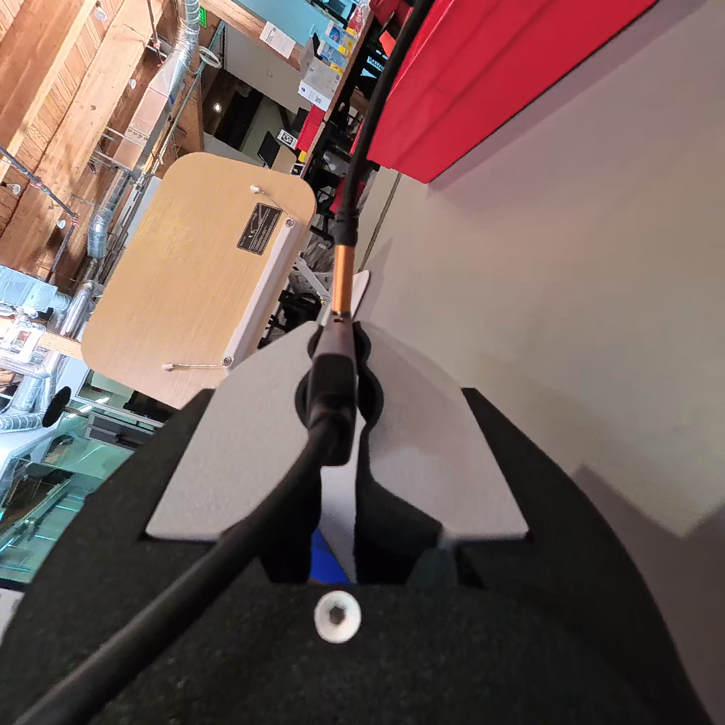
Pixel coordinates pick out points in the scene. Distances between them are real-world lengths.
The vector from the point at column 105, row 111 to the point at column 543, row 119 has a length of 6006 millimetres.
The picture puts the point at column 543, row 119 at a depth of 295 millimetres.
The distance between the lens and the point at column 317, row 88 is 2439 millimetres.
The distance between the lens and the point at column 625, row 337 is 168 millimetres.
